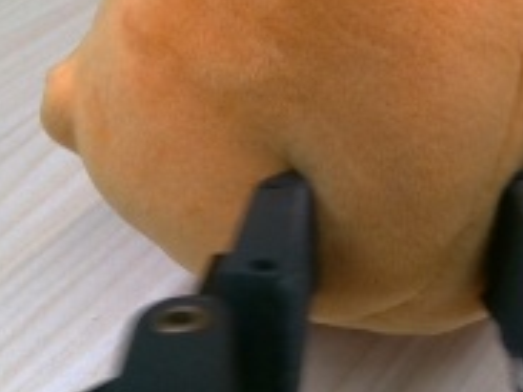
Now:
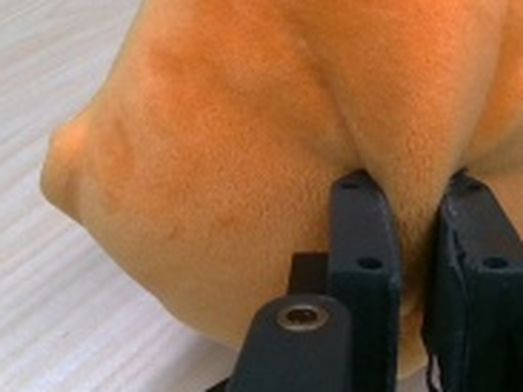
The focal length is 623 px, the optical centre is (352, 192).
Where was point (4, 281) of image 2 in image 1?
[32, 265]
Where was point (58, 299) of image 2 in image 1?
[88, 280]
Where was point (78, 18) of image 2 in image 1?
out of view
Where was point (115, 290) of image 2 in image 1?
[147, 268]
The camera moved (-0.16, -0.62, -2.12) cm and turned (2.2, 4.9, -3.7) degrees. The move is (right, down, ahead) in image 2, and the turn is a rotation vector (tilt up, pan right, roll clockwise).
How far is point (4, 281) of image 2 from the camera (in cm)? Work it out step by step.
In image 1: (32, 265)
Lens distortion: small
Without the rotation = (32, 265) rotated by (-2.2, -4.9, 3.7) degrees = (-46, 270)
Shift in x = -46 − 4 = -50 px
Pixels from centre = -46 − 352 = -398 px
Depth = (focal length × move right − pixels from centre × move ahead) / shift = (623 × (-0.16) − (-398) × (-2.12)) / (-50) = (-99.68 − 843.76) / (-50) = -943.44 / (-50) = 18.9 cm
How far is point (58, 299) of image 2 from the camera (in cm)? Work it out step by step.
In image 1: (88, 280)
Lens distortion: small
Without the rotation = (88, 280) rotated by (-2.2, -4.9, 3.7) degrees = (15, 289)
Shift in x = 15 − 58 = -43 px
Pixels from centre = 15 − 352 = -337 px
Depth = (focal length × move right − pixels from centre × move ahead) / shift = (623 × (-0.16) − (-337) × (-2.12)) / (-43) = (-99.68 − 714.44) / (-43) = -814.12 / (-43) = 18.9 cm
